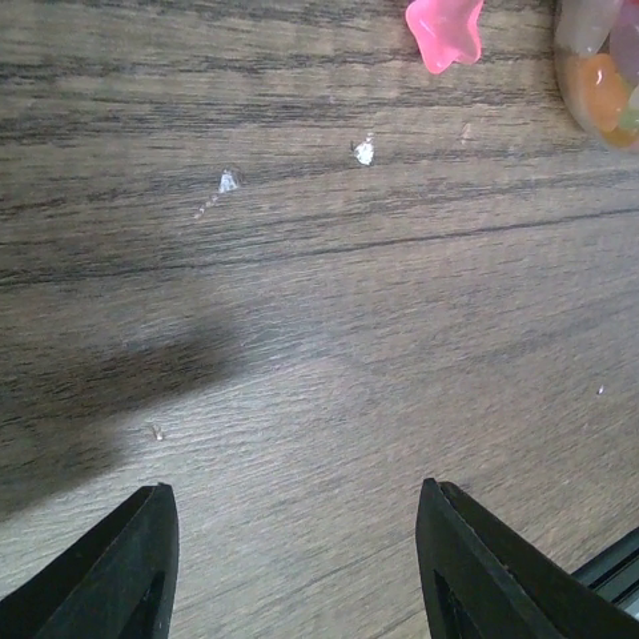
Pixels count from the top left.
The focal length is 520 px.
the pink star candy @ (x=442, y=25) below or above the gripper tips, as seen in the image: above
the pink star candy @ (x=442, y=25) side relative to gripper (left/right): right
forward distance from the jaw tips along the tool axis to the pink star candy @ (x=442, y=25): 5.3 cm
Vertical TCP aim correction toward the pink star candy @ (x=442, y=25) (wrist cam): up
